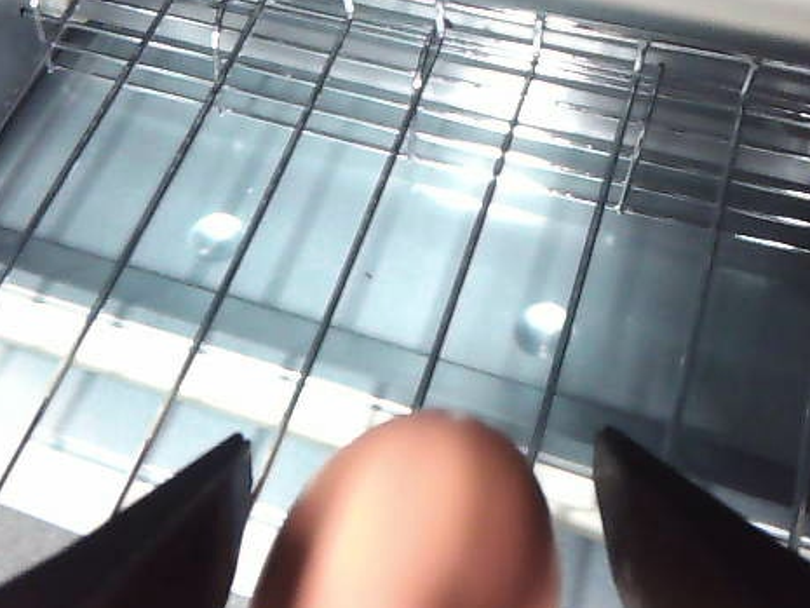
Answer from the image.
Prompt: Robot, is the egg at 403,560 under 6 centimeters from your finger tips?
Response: Yes.

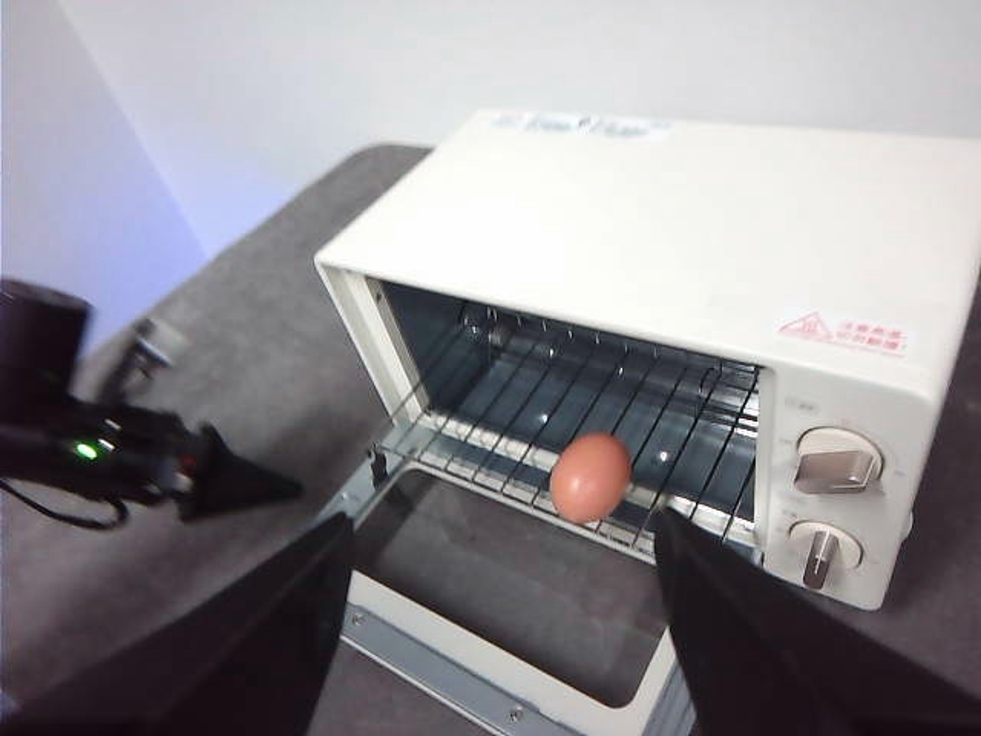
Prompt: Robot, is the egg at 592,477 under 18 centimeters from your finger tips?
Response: No.

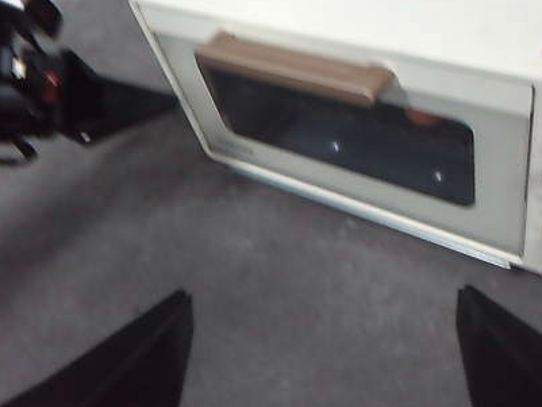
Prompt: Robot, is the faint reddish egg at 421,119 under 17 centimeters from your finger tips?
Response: No.

